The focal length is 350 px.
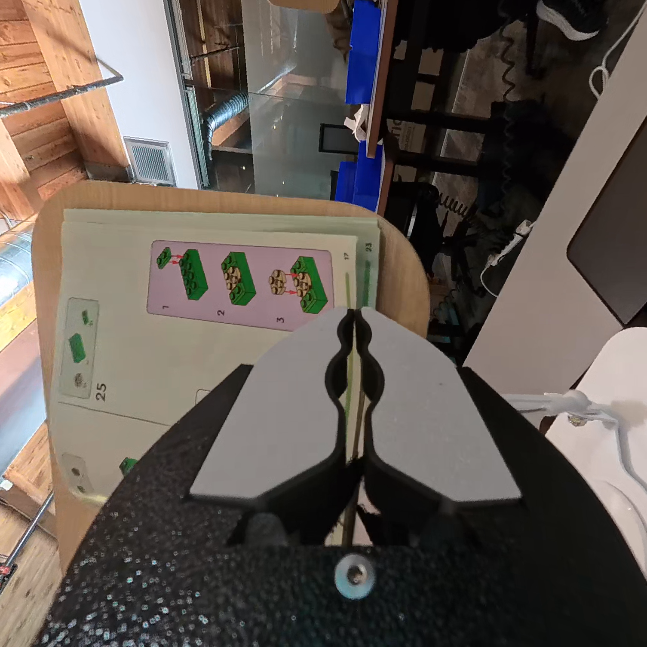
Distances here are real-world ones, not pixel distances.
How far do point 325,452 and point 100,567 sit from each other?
40 mm

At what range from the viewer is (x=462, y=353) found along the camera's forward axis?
2.11m

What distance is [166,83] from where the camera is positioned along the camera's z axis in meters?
3.19

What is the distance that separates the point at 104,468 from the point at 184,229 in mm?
145

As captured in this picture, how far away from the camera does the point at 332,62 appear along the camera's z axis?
2.98 m

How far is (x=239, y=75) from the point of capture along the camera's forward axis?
375.7 centimetres

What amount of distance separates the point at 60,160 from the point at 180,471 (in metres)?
4.25

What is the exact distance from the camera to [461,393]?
8.4 cm

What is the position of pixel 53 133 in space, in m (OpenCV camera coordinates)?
(-2.289, -1.619, 3.240)

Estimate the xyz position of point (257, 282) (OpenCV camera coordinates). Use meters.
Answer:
(-0.030, -0.019, 0.168)

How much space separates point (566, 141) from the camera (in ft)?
4.56

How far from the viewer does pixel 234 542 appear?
0.06m

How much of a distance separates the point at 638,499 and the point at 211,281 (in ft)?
0.86

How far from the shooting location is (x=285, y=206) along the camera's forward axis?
0.535 feet

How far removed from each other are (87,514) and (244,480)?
0.795 feet

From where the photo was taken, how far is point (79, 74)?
3141 millimetres

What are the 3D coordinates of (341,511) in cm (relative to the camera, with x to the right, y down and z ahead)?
(0.9, 8.2, 14.8)

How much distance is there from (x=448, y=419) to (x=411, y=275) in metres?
0.09
